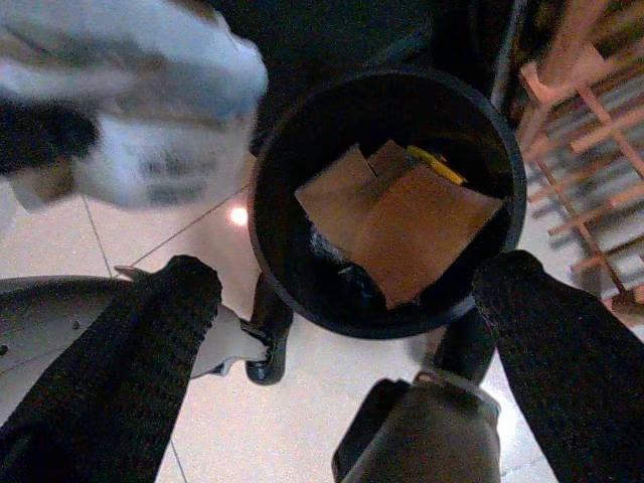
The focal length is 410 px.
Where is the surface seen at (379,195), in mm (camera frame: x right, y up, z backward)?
(69, 48, -490)

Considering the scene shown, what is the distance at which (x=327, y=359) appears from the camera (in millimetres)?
588

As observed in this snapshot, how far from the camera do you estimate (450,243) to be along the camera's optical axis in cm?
42.0

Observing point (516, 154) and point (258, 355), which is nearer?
point (516, 154)

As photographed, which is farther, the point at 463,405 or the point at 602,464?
the point at 463,405

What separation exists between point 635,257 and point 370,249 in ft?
0.996

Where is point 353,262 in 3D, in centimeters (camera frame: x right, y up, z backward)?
(3.7, -3.2, -48.2)

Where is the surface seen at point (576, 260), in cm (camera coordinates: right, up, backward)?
(31.9, -3.1, -50.7)

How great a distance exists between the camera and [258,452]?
1.971ft

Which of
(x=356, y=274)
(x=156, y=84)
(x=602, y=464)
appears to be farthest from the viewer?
(x=356, y=274)

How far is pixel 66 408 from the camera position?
0.192 feet

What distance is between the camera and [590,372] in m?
0.065

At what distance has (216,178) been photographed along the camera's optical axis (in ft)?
0.566

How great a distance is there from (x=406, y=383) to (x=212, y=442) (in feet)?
1.572

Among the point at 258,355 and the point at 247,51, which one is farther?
the point at 258,355

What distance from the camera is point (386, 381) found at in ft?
0.881

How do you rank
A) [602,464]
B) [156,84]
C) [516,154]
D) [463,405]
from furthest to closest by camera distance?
[516,154]
[463,405]
[156,84]
[602,464]

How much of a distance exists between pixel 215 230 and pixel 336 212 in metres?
0.264

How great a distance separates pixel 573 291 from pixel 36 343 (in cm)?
27.7

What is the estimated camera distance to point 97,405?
0.198ft

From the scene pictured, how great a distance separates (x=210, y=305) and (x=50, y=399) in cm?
4.3

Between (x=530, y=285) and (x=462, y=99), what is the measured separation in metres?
0.322

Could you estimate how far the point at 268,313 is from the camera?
1.973 feet
